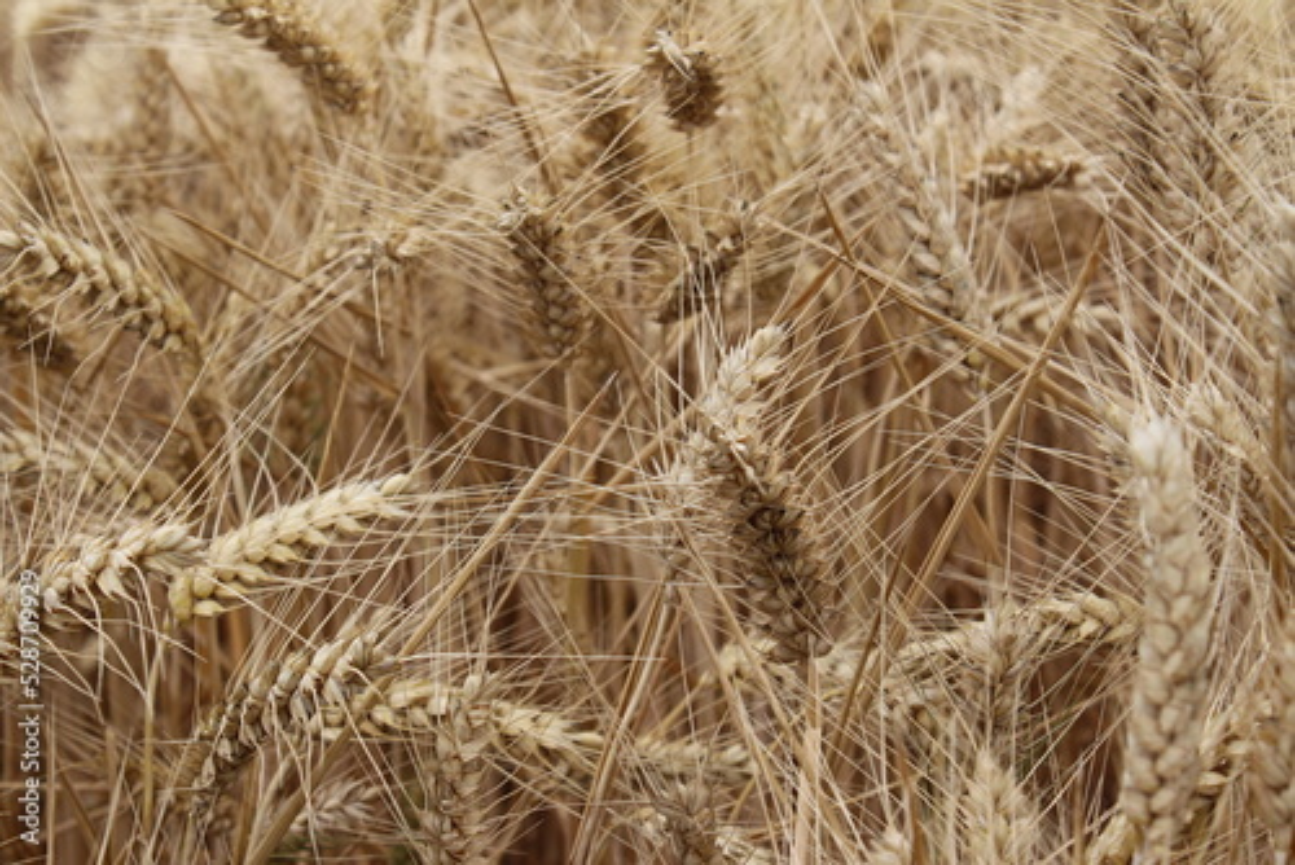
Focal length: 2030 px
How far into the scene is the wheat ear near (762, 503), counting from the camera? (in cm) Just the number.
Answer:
48.2
